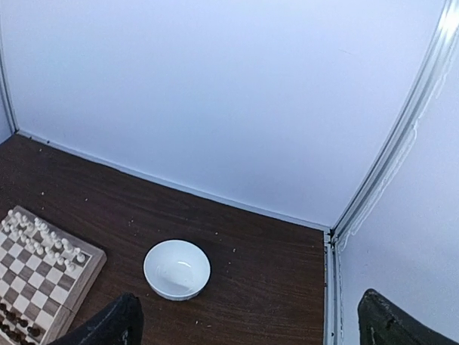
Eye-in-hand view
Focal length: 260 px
### How far would my fingertips travel in a straight line to get to the bowl at (176, 270) in inches? No need to be exact. Tell me briefly.
That's about 16 inches.

